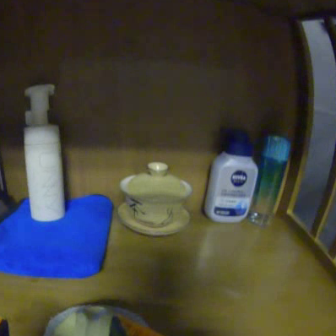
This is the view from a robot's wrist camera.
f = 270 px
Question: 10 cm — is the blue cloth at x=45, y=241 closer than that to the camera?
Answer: no

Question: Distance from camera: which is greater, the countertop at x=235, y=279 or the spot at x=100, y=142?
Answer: the spot at x=100, y=142

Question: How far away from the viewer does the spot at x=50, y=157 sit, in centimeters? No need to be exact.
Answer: 28 cm

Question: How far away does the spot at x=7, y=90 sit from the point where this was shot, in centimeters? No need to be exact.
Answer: 29 cm

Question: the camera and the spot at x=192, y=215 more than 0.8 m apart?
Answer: no

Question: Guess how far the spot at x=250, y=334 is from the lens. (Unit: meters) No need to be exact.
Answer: 0.17 m

